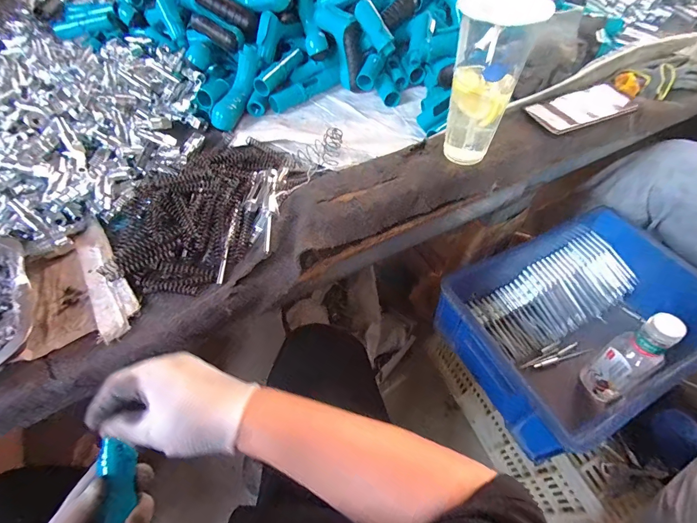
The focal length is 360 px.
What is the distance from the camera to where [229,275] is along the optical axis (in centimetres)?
42.4

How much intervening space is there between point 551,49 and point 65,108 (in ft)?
2.54

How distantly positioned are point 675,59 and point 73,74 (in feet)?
3.54

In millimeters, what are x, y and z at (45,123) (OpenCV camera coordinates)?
(-452, -206, 536)

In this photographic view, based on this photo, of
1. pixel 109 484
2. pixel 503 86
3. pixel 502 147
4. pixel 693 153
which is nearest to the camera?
pixel 109 484

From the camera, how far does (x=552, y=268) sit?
74.1 cm

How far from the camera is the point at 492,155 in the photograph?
49.8 cm

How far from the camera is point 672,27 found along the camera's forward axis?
0.85 m

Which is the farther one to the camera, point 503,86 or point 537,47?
point 537,47

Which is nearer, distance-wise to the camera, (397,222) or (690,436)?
(397,222)

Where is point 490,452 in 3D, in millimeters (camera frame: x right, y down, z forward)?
(339, 454, 857)

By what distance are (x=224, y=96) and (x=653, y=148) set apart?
84.0cm

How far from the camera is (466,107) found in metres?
0.43

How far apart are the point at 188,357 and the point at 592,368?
2.203 ft

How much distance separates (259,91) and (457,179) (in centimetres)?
36.9

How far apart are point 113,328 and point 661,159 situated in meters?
0.98

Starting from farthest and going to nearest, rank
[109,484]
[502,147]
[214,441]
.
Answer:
1. [502,147]
2. [109,484]
3. [214,441]

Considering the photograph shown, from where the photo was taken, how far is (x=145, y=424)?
0.28 m

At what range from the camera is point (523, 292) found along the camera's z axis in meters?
0.73

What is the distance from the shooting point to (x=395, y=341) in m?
0.95

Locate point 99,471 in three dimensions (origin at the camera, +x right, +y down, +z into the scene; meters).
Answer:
(-0.225, 0.190, 0.324)

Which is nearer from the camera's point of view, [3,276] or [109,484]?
[109,484]

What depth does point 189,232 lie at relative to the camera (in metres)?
0.45
